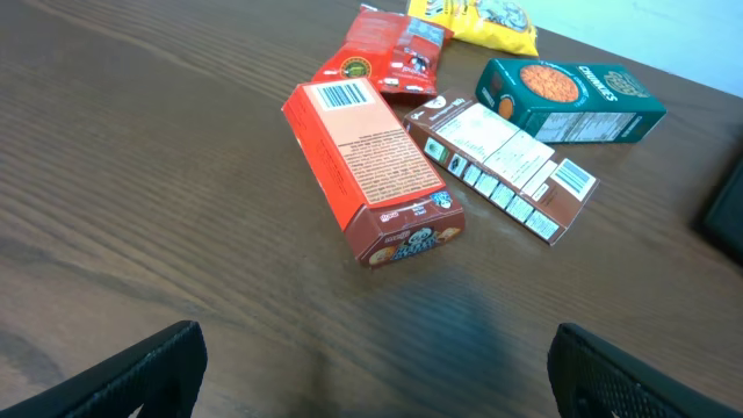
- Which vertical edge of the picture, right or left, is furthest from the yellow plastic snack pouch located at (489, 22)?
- Left.
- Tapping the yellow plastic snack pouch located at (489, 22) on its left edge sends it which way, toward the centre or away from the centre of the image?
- Away from the centre.
